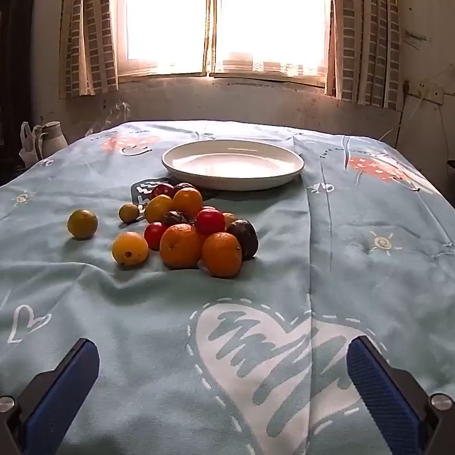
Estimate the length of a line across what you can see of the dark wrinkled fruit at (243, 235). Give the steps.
True size: about 4.1 cm
Edges: (235, 220), (254, 254)
Size in the image = sqrt((254 - 235)^2 + (254 - 220)^2) = 39 px
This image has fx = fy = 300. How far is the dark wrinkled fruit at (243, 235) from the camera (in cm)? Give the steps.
Depth = focal length * true size / size in the image = 300 * 4.1 / 39 = 31.5 cm
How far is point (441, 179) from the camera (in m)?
1.164
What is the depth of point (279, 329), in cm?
22.8
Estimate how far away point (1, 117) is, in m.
1.229
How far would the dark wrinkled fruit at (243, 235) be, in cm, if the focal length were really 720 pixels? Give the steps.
Depth = focal length * true size / size in the image = 720 * 4.1 / 39 = 75.7 cm
